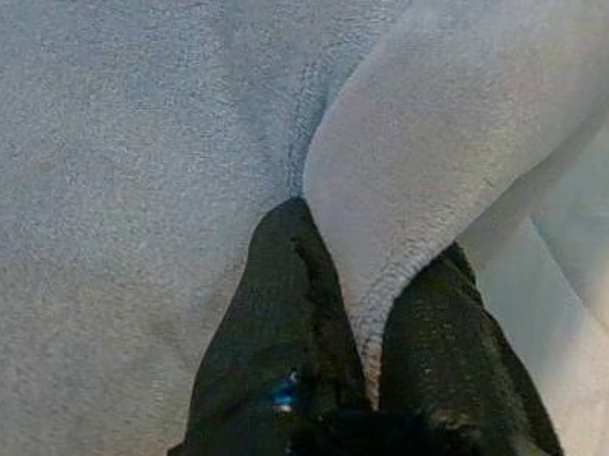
In this picture, how far from the camera is the pillow at <52, 96>? Report lengths in m. Roughly is fine. Tell me briefly.
Around 0.10 metres.

Assess if the point at <171, 356> is at a larger distance from the camera than the point at <168, 26>. Write 1 for yes and 0 for no.
0

depth from camera for the point at <137, 184>
Report lengths in m. Roughly is fine. Answer in a sentence.
The depth is 0.10 metres.

the depth at the point at <73, 288>? Report lengths in m. Roughly is fine. Answer in a sentence.
The point at <73, 288> sits about 0.09 metres away.

